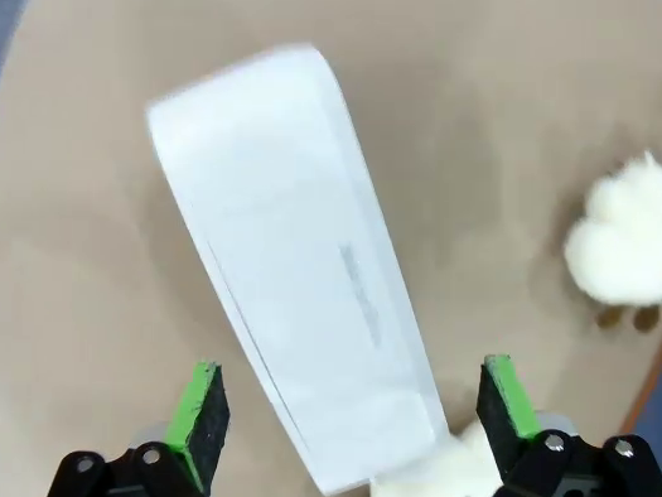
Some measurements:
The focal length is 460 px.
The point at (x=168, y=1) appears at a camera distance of 0.155 m.
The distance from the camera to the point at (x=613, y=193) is 0.187 m.
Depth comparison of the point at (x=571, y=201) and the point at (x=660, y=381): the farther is the point at (x=660, y=381).
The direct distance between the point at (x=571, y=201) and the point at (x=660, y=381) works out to 0.159 m.
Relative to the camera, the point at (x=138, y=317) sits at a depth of 0.182 m.
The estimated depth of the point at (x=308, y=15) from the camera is 0.168 m.
